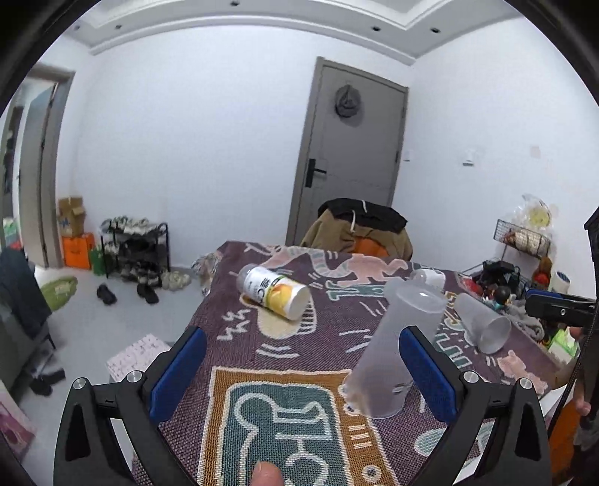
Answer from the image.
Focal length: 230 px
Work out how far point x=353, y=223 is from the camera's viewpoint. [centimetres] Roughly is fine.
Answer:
~124 centimetres
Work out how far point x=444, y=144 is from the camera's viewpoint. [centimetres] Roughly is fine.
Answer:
~122 centimetres
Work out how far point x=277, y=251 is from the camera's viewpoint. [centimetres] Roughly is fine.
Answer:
~62 centimetres
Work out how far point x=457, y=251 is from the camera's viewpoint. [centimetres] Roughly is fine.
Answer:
~115 centimetres
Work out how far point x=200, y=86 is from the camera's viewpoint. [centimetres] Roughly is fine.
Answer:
~134 centimetres
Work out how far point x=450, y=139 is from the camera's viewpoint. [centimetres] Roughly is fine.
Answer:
~116 centimetres
